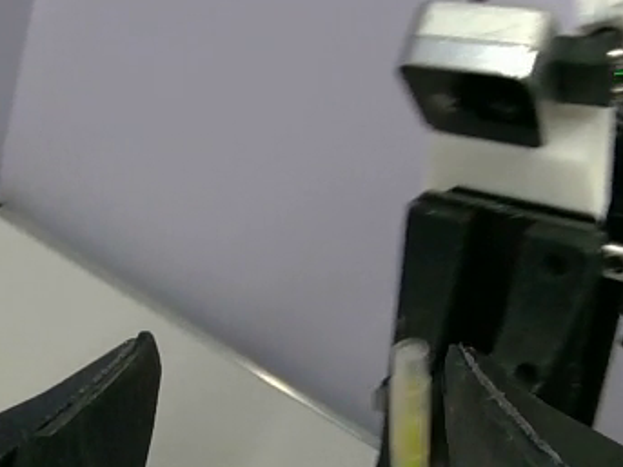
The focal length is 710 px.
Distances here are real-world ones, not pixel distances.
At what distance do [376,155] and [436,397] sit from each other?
22.86 inches

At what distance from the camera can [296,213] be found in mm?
833

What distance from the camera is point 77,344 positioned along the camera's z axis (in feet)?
2.561

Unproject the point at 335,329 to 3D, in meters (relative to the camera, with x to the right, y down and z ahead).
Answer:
(0.029, 0.118, 0.867)

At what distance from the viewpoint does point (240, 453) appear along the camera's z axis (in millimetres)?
741

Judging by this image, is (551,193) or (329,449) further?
(329,449)

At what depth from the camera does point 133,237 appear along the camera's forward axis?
92.6 centimetres

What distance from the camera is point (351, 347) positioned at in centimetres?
86.8

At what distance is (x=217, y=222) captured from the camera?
2.869 ft

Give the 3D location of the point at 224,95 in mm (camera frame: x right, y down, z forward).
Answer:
(-98, -155, 817)

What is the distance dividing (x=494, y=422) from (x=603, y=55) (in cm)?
13.0

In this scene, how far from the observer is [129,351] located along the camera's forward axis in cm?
13.4

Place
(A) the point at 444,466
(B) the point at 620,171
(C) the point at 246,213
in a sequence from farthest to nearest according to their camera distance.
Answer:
(C) the point at 246,213
(B) the point at 620,171
(A) the point at 444,466

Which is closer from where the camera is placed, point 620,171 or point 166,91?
point 620,171

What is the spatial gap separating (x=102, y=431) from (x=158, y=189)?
798 millimetres

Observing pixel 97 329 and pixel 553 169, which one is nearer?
pixel 553 169

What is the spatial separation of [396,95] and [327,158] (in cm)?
10.5

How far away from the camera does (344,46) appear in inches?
29.60

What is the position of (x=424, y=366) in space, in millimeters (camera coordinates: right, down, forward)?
(29, 35, 183)

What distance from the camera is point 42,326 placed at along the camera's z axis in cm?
78.5

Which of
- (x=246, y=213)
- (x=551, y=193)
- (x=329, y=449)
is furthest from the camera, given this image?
(x=246, y=213)

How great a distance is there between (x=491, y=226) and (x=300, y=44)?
0.584 m

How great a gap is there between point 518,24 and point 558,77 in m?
0.020
